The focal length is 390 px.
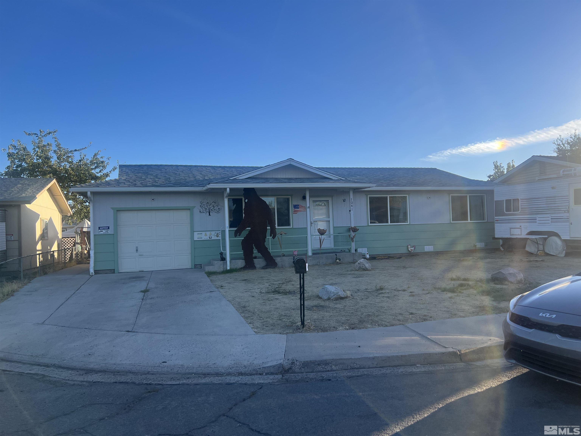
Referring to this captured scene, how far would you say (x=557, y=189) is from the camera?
14.0 metres

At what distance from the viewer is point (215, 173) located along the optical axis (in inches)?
647

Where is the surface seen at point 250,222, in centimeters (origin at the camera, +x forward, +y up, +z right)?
(1338, -16, -136)

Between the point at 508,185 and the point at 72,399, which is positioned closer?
the point at 72,399

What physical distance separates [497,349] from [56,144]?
2745cm

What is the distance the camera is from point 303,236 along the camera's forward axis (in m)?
15.0

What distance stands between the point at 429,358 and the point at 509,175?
527 inches

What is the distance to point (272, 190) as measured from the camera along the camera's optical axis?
14.6 metres

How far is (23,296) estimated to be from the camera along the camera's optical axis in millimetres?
9492

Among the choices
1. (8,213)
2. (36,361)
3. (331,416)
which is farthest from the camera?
(8,213)

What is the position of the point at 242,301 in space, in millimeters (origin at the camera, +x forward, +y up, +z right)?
(8359, -1777, -1016)

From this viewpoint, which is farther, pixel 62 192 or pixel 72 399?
pixel 62 192

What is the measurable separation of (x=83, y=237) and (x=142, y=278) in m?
12.3

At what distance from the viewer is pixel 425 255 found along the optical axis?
1628cm

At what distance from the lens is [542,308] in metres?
3.95

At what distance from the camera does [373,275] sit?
36.8 ft

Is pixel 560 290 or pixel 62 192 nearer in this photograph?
pixel 560 290

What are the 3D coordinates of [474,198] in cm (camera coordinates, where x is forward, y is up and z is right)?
(1742, 87, 814)

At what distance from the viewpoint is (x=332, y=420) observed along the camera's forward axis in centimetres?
356

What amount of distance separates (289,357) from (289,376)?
324mm

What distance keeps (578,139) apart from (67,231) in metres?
44.9

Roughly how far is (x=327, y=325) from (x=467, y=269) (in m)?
7.15

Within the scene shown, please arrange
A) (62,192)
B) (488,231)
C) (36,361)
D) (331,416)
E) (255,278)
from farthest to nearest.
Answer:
(62,192)
(488,231)
(255,278)
(36,361)
(331,416)
